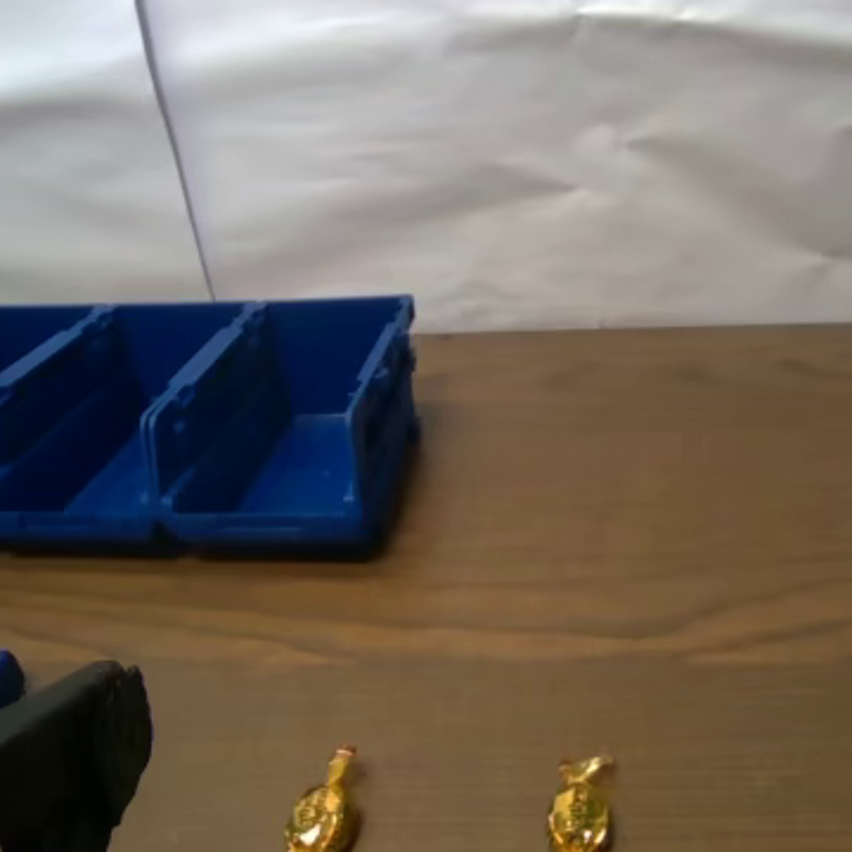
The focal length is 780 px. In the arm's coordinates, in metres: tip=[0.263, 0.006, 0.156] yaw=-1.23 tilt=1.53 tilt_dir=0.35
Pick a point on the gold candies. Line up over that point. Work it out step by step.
Gold candies: pixel (323, 803)
Where the gripper would land: below the image
Error right in the image ~ -0.076 m
Error up in the image ~ 0.086 m
Image right, in the arm's axes = (cos(yaw), sin(yaw)) = (cos(-1.23), sin(-1.23)) = (0.334, -0.942)
Image up, in the arm's axes = (-sin(yaw), cos(yaw)) = (0.942, 0.334)
Move = error right * image right + error up * image up = -0.076 * (0.334, -0.942) + 0.086 * (0.942, 0.334) = (0.056, 0.100) m
Target = tip + move = (0.263, 0.006) + (0.056, 0.100) = (0.319, 0.106) m
Distance to move = sqrt(0.056**2 + 0.100**2) = 0.115 m
Already lined up (within 0.02 m)? 0.115 >= 0.02, so no
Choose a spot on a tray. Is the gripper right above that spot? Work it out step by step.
Tray: pixel (294, 483)
Where the gripper would land: below the image
Error right in the image ~ -0.141 m
Error up in the image ~ 0.290 m
Image right, in the arm's axes = (cos(yaw), sin(yaw)) = (cos(-1.23), sin(-1.23)) = (0.334, -0.942)
Image up, in the arm's axes = (-sin(yaw), cos(yaw)) = (0.942, 0.334)
Move = error right * image right + error up * image up = -0.141 * (0.334, -0.942) + 0.290 * (0.942, 0.334) = (0.226, 0.230) m
Target = tip + move = (0.263, 0.006) + (0.226, 0.230) = (0.489, 0.236) m
Distance to move = sqrt(0.226**2 + 0.230**2) = 0.322 m
Lined up (within 0.02 m)? 0.322 >= 0.02, so no
